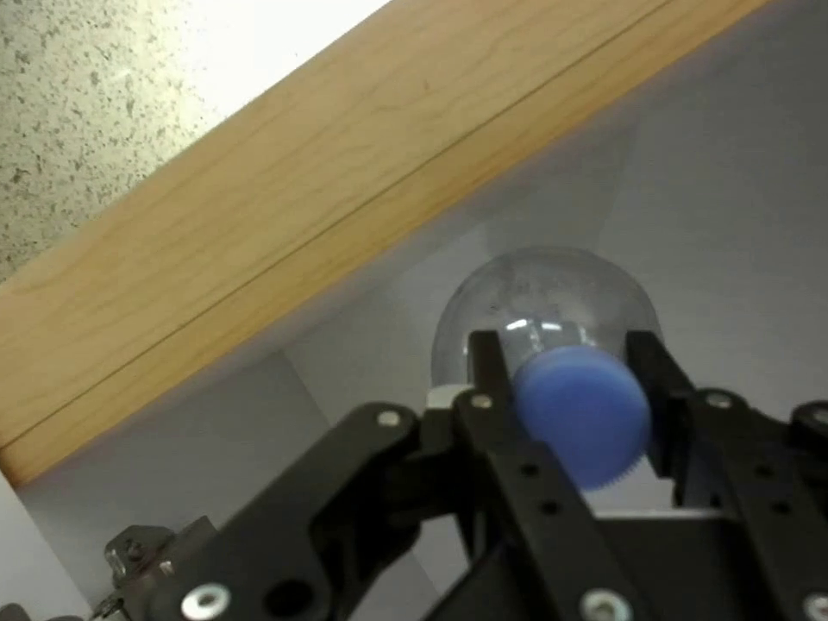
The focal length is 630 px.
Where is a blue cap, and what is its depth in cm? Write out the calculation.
Pixel: (583, 410)
Opposite edges: (536, 355), (635, 463)
Size in pixels = √((635 − 536)² + (463 − 355)²) = 147 px
Real size ≈ 3.3 cm
Depth = focal length × real size / size in pixels = 630 × 3.3 / 147 = 14.1 cm
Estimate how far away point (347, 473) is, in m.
0.102
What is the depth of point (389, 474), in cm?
11.2
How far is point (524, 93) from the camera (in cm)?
20.2
